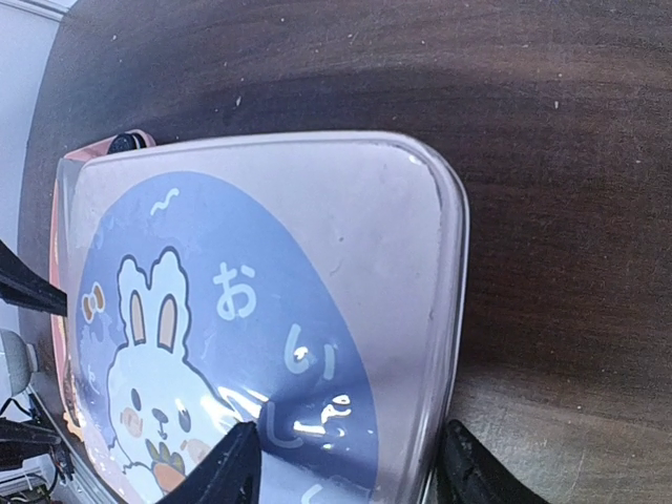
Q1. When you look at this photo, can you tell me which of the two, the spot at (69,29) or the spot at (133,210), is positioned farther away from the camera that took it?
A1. the spot at (69,29)

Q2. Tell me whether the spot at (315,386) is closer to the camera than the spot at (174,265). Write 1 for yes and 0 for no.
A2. 1

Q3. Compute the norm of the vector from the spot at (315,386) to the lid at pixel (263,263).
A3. 3.5 centimetres

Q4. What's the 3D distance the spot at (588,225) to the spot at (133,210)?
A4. 16.8 centimetres

